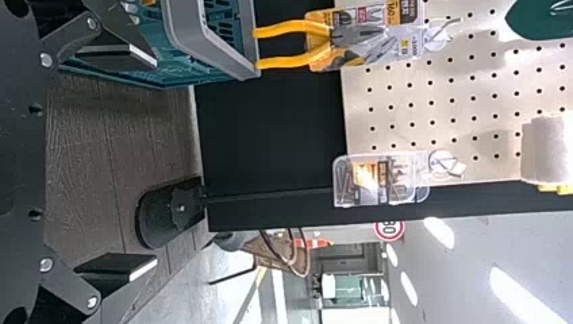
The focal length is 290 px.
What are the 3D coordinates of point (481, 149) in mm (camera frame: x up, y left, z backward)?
(17, -280, -429)

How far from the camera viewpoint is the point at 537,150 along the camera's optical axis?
33.3cm

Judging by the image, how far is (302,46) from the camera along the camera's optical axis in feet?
1.623

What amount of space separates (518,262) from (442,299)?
4.216ft

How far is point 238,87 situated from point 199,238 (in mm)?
277

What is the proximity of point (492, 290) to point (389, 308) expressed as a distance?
2333 millimetres

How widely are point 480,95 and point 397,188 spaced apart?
204 millimetres

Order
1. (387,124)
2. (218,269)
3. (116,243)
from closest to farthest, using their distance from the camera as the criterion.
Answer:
(116,243), (387,124), (218,269)

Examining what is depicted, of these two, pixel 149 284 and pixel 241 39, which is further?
pixel 241 39

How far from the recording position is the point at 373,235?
5.397 meters

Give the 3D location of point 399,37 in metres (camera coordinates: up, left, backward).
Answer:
(0.147, -0.128, -0.347)

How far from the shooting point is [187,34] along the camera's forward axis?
0.224 m

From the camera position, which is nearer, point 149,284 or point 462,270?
point 149,284

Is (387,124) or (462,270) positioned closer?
(387,124)

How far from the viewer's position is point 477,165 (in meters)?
0.432

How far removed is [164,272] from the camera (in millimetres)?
410

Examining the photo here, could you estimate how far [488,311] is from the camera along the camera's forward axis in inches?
134.79

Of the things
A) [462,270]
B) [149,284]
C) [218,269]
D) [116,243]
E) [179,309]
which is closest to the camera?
[116,243]

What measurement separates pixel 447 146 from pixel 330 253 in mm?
5928

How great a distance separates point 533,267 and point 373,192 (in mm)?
3842

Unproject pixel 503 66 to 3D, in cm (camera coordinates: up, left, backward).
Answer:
(13.4, -30.2, -41.4)

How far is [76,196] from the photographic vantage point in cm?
27.8

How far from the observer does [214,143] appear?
0.523 meters
